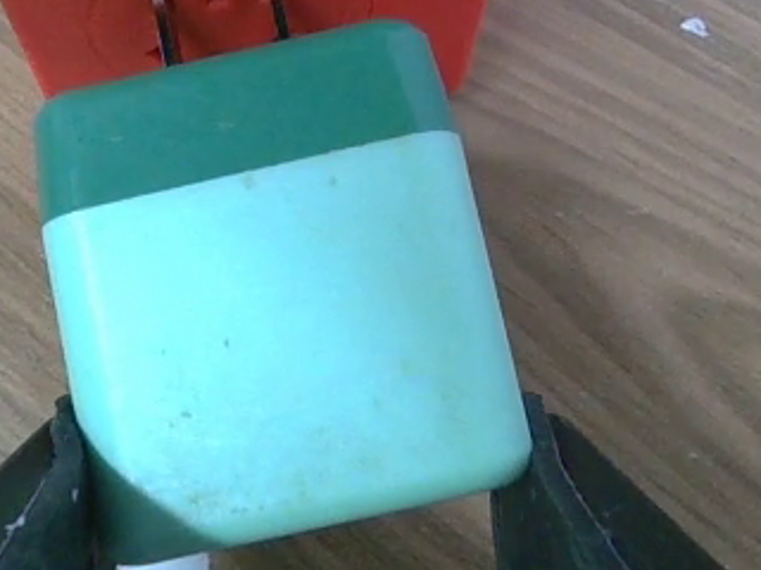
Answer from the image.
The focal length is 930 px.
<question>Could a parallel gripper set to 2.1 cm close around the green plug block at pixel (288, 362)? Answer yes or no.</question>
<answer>no</answer>
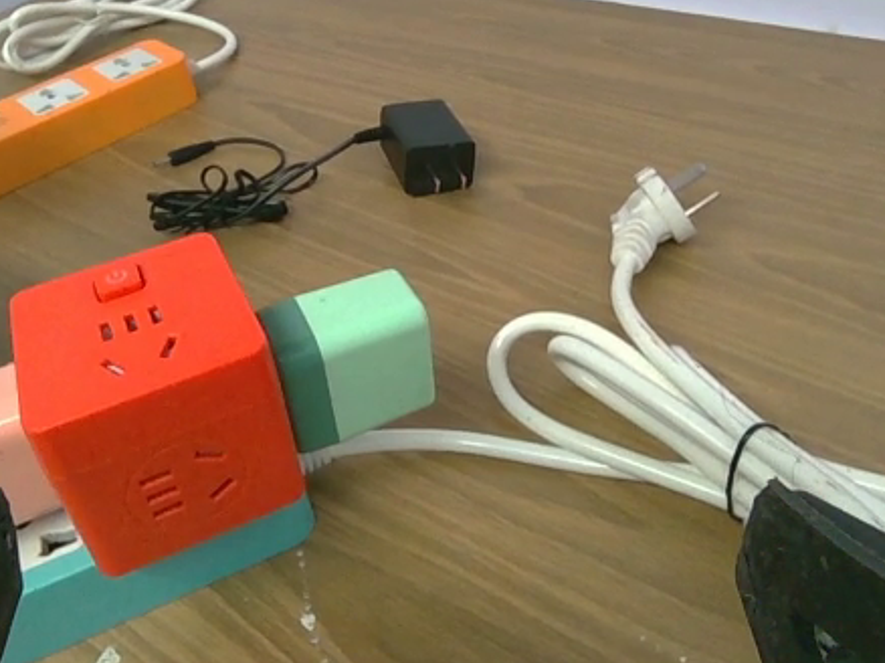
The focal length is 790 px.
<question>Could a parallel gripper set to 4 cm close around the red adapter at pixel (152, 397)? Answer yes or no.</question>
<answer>no</answer>
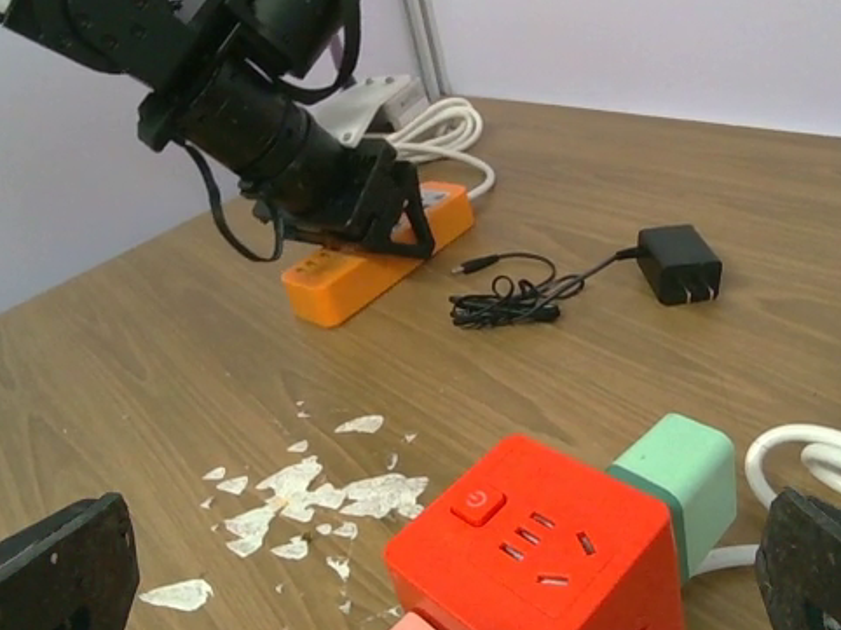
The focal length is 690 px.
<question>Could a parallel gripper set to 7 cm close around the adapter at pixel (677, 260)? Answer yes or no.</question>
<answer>yes</answer>
